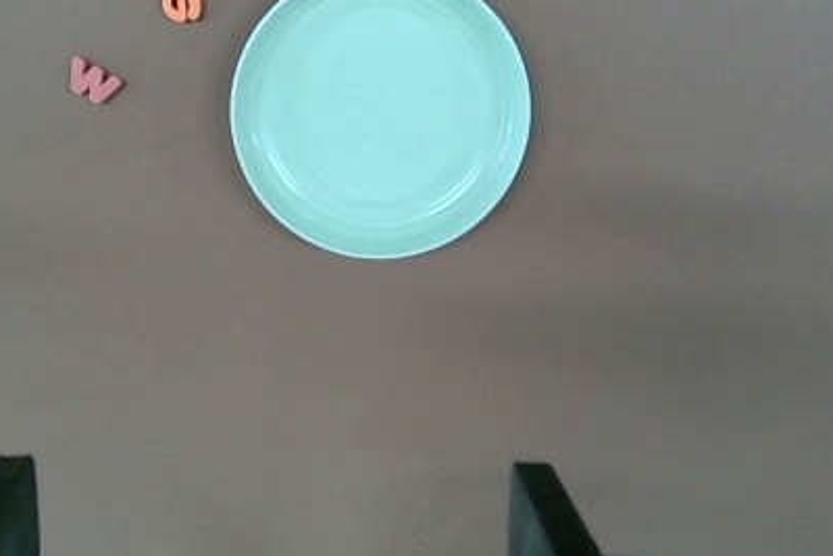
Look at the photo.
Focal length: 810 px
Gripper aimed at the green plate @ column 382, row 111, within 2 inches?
Nope.
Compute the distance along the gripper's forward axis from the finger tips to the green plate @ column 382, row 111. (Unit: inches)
15.7
